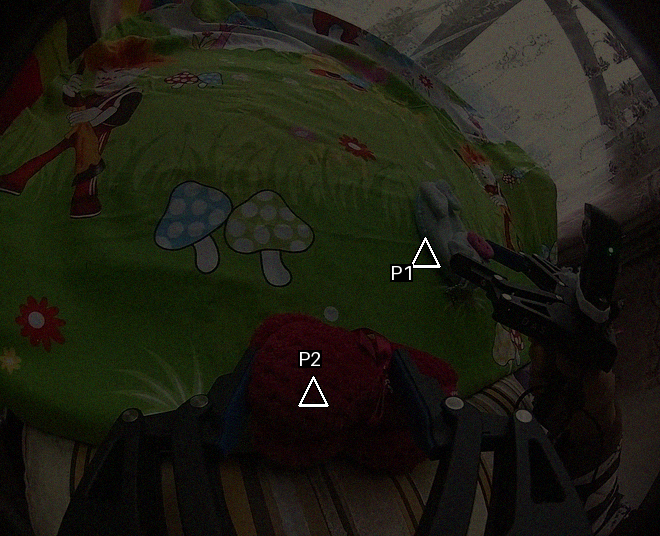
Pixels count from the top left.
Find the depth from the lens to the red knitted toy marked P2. 9.1cm
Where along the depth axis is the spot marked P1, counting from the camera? 22.2cm
